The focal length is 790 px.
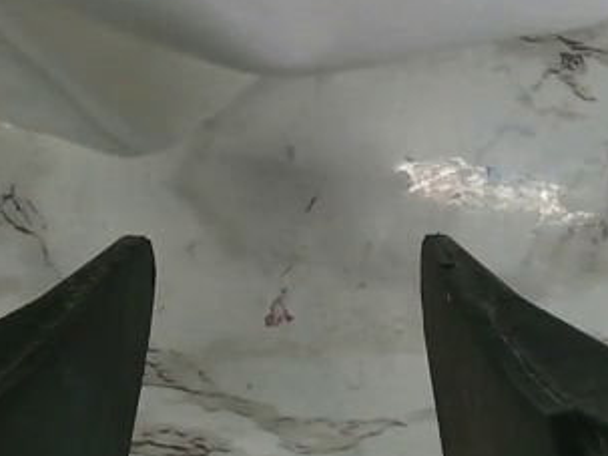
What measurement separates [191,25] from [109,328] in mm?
82

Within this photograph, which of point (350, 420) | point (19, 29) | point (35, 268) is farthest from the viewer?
point (350, 420)

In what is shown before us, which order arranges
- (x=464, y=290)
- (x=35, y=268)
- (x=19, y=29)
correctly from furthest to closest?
(x=35, y=268)
(x=19, y=29)
(x=464, y=290)

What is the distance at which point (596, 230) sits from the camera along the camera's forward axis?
0.201 m

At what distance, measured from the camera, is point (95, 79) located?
180mm

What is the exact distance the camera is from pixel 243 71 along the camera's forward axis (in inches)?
7.14

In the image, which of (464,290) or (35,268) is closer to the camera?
(464,290)

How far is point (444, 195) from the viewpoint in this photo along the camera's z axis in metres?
0.196

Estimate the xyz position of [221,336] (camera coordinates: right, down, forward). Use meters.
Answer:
(-0.021, 0.028, 0.207)

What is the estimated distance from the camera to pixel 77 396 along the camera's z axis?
0.105m

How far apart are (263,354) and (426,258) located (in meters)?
0.075

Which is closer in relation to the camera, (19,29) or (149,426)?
(19,29)

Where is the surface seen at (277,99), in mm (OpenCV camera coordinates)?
(-6, -30, 184)

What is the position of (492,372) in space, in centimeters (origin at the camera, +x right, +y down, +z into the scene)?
(2.1, 1.6, 9.0)

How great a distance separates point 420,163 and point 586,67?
0.151 feet

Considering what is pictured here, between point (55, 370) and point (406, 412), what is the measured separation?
0.459ft

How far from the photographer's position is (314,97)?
18.4 cm

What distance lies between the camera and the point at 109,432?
0.121 m

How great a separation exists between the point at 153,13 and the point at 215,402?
10.3 centimetres

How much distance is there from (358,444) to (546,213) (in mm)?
81

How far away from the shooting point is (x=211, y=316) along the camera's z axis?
20.5 centimetres

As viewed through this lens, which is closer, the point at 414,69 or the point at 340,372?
the point at 414,69

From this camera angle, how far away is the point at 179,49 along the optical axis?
0.178m
